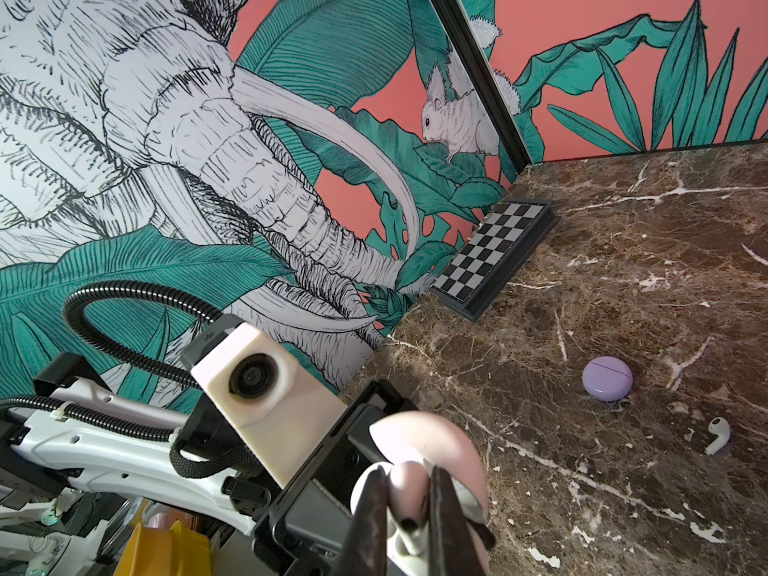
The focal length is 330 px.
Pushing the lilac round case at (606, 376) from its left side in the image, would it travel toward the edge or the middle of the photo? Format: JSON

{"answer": "the edge"}

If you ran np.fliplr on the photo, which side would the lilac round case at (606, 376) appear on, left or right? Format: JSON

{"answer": "left"}

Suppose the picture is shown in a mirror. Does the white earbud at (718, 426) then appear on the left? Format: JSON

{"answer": "yes"}

